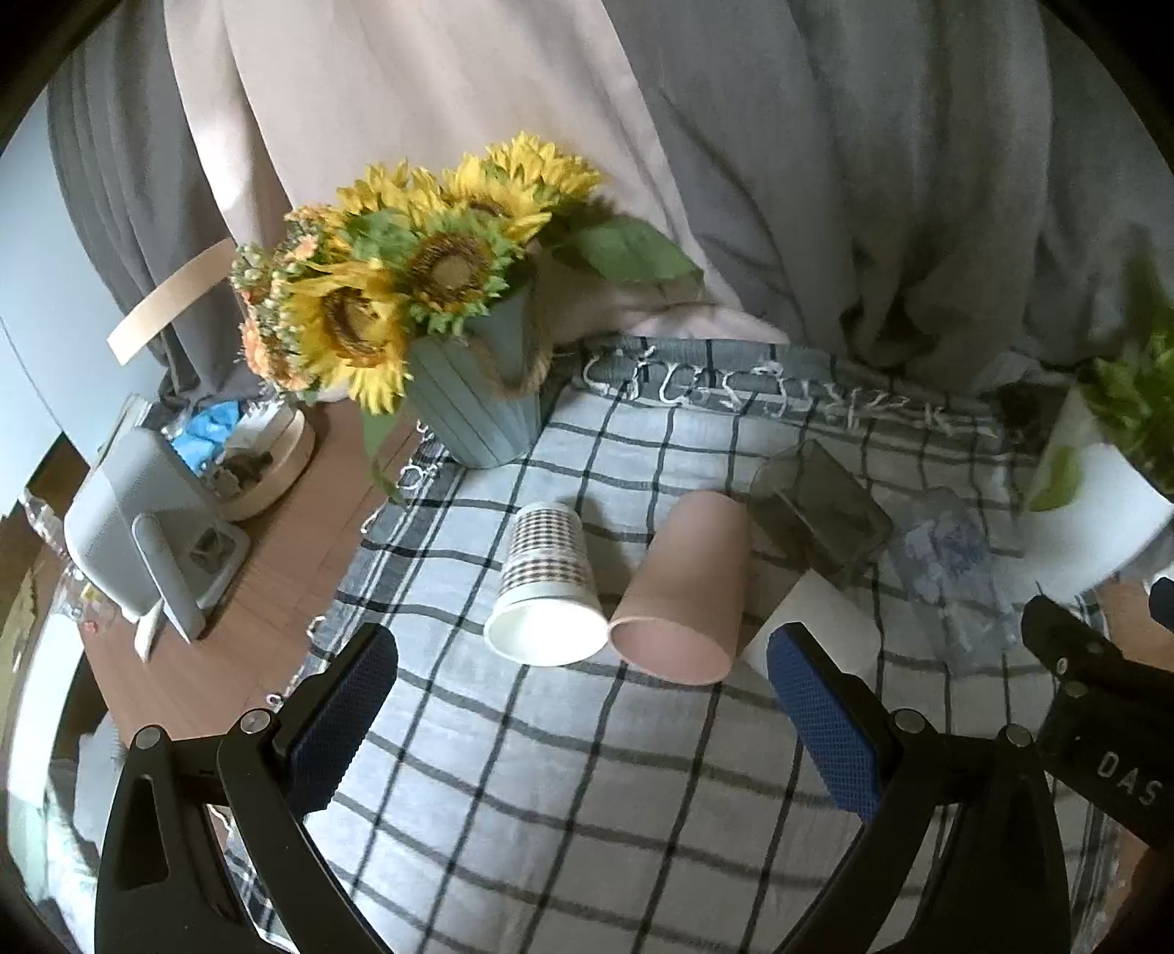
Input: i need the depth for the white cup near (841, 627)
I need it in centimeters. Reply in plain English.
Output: The distance from the camera to the white cup near (841, 627) is 20.6 cm.
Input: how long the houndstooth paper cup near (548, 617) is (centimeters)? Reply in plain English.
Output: The longest measurement of the houndstooth paper cup near (548, 617) is around 10.3 cm.
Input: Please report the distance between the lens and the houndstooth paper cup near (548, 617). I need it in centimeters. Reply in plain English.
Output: The houndstooth paper cup near (548, 617) has a depth from the camera of 25.4 cm.
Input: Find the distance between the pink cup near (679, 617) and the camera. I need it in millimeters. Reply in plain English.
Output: The pink cup near (679, 617) appears at a camera distance of 217 mm.
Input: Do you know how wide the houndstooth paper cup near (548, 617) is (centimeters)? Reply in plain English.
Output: The width across the houndstooth paper cup near (548, 617) works out to 5.7 cm.
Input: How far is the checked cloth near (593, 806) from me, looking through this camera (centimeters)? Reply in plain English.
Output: The checked cloth near (593, 806) has a depth from the camera of 21.9 cm.
